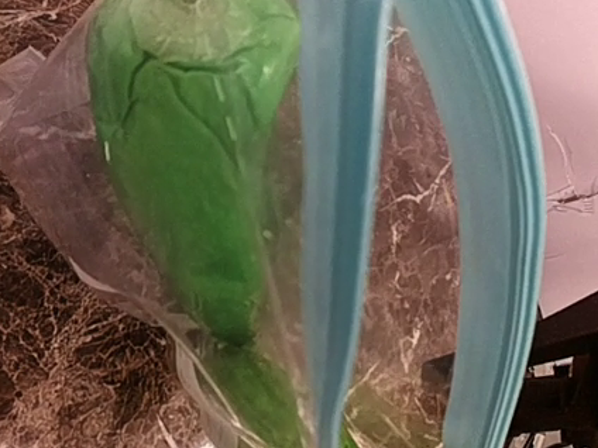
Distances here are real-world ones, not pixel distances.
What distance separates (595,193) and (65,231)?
61.1 cm

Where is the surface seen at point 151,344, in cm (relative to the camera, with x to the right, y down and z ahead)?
(-7.6, 6.2, 23.6)

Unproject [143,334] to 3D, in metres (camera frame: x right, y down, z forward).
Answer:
(-0.079, 0.056, 0.233)

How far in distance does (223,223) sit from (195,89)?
0.029 metres

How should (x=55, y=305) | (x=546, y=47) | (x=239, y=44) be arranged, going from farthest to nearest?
(x=546, y=47) → (x=55, y=305) → (x=239, y=44)

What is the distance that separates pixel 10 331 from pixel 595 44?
651 millimetres

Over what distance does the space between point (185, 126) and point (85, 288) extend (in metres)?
0.152

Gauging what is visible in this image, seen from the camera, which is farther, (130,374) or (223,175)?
(130,374)

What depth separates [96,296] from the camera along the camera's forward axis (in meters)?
0.222

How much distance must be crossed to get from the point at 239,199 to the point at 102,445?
0.168m

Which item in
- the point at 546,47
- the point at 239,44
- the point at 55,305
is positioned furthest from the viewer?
the point at 546,47

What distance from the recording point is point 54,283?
20.8 cm

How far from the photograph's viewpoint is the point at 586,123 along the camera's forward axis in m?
0.538

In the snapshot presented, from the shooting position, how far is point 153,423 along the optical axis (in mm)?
223

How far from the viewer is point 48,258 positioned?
0.209 m

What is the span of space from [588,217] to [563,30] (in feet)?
0.821

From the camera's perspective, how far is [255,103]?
0.324 feet

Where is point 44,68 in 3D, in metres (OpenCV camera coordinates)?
(-0.138, -0.085, 0.228)

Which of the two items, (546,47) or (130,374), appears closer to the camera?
(130,374)

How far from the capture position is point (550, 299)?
637 mm

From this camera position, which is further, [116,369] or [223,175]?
[116,369]

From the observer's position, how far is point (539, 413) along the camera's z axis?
164 mm

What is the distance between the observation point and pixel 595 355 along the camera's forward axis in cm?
13.8
